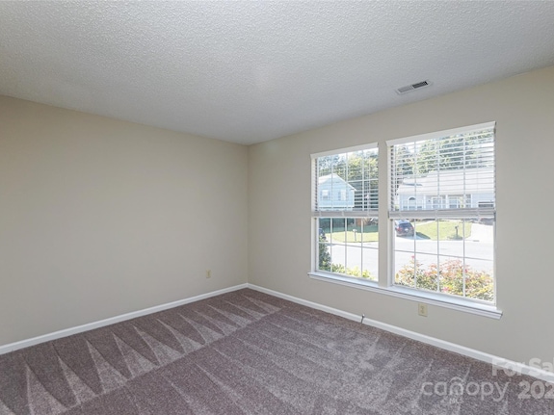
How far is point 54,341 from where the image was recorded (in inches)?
113

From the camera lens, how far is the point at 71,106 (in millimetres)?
2964

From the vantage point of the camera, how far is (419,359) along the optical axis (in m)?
2.41

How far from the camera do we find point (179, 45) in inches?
73.9

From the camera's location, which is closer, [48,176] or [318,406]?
[318,406]

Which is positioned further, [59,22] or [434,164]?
[434,164]

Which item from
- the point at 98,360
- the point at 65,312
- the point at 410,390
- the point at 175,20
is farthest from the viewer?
the point at 65,312

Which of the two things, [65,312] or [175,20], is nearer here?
[175,20]

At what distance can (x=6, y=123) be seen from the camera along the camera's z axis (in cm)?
270

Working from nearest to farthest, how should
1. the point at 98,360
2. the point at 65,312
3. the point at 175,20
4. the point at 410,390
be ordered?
the point at 175,20 < the point at 410,390 < the point at 98,360 < the point at 65,312

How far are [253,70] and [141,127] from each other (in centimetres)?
209

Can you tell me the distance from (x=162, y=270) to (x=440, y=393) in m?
3.30

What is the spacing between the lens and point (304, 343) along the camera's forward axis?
108 inches

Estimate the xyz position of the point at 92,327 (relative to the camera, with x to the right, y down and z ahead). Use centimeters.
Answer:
(-206, 134, 313)

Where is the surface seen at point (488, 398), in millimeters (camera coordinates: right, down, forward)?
(1509, 1356, 1931)

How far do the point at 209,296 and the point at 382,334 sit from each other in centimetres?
250

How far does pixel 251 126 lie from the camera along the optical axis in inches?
144

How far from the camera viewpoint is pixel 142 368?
7.72ft

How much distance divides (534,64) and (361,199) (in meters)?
1.87

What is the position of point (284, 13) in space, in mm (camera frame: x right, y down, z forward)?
(46, -1101, 1571)

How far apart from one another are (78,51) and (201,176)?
2326 millimetres

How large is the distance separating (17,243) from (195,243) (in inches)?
74.7

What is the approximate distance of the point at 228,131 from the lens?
3.89 metres
